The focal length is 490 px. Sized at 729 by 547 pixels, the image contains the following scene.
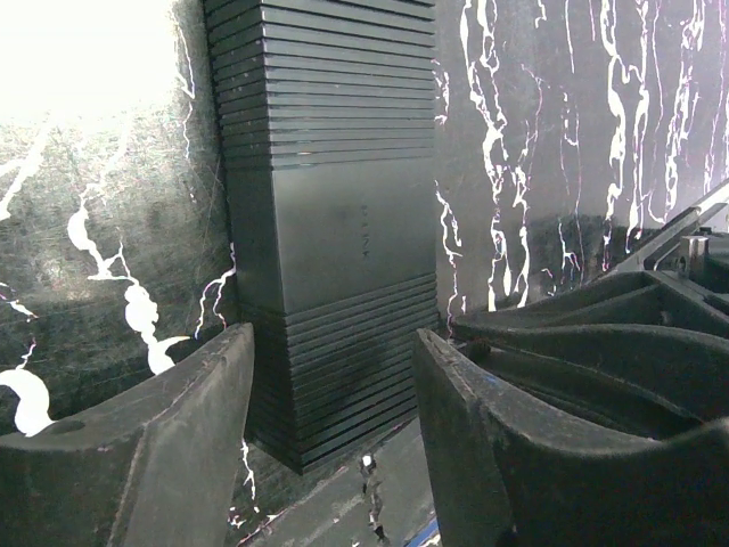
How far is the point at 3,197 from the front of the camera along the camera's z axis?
0.107m

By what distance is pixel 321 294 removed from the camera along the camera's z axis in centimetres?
13.9

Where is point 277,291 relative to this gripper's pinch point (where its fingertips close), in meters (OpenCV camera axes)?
(-0.013, -0.014, -0.016)

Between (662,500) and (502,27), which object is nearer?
(662,500)

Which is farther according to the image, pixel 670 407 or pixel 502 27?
pixel 502 27

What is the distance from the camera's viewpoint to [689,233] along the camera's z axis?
43.4 centimetres

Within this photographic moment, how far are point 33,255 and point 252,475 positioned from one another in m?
0.099

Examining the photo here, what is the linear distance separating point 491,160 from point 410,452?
141mm

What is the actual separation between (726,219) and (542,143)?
365 mm

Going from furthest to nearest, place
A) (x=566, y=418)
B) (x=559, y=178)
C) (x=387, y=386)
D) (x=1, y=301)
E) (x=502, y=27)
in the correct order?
1. (x=559, y=178)
2. (x=502, y=27)
3. (x=387, y=386)
4. (x=1, y=301)
5. (x=566, y=418)

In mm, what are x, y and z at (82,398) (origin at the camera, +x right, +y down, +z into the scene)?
(-74, 33, 124)

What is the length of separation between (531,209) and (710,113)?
0.305 meters

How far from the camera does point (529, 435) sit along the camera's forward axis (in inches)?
2.67

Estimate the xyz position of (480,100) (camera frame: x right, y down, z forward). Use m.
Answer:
(0.051, -0.076, 0.221)

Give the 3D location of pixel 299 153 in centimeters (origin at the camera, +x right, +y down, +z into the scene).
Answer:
(-1.7, -3.1, 12.8)

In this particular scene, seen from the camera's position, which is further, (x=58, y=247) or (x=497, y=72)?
(x=497, y=72)

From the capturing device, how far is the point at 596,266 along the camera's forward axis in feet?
1.081

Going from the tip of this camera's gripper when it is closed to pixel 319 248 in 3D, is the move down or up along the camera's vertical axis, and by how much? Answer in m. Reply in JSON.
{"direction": "up", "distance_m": 0.026}

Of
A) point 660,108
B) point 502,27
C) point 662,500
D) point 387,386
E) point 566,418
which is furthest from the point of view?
point 660,108

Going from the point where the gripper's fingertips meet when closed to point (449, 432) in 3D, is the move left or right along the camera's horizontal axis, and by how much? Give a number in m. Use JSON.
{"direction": "right", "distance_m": 0.027}

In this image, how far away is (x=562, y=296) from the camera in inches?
8.15

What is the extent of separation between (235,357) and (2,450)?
80 mm

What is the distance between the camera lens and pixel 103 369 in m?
0.127

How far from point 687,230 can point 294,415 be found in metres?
0.425

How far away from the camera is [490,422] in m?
0.078

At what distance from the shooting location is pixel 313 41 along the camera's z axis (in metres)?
0.125

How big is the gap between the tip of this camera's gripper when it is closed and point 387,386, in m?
0.028
